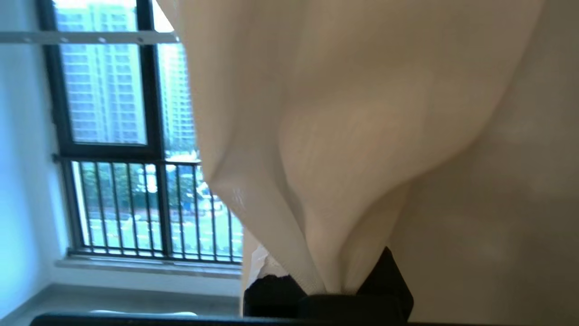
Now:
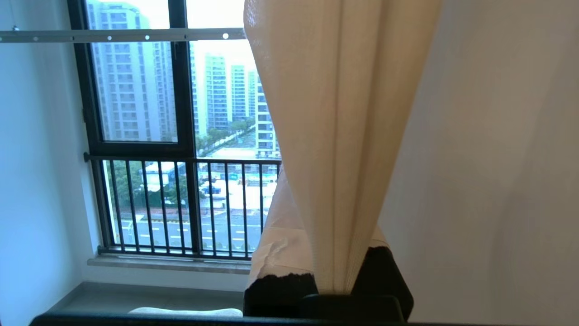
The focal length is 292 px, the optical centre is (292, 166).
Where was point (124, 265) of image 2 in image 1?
[94, 267]
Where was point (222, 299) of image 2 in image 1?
[190, 302]
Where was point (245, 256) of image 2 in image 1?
[214, 259]
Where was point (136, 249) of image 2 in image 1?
[106, 251]
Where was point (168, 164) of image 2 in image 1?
[136, 166]
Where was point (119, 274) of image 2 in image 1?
[88, 276]
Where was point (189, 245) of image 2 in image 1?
[158, 247]
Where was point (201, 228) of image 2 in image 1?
[170, 230]
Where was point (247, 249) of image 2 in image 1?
[215, 252]
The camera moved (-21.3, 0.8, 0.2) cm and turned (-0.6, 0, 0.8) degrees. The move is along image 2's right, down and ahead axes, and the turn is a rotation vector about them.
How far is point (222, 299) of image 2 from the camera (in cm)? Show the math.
Match in image 1: (190, 302)
Lens distortion: small
Without the rotation = (190, 302) rotated by (0.6, 0, -0.8) degrees = (192, 300)
Parallax in x = 192 - 222 = -30 px
Pixels from centre = 192 - 292 = -100 px
Depth = (focal length × move right - pixels from centre × move ahead) / parallax = (292 × (-21.3) - (-100) × 0.2) / (-30) = (-6219.6 - (-20)) / (-30) = -6199.6 / (-30) = 206.7 cm
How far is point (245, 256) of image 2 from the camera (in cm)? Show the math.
Match in image 1: (214, 259)
Lens distortion: small
Without the rotation = (214, 259) rotated by (0.6, 0, -0.8) degrees = (216, 257)
Parallax in x = 216 - 245 = -29 px
Pixels from centre = 216 - 292 = -76 px
Depth = (focal length × move right - pixels from centre × move ahead) / parallax = (292 × (-21.3) - (-76) × 0.2) / (-29) = (-6219.6 - (-15.2)) / (-29) = -6204.4 / (-29) = 213.9 cm
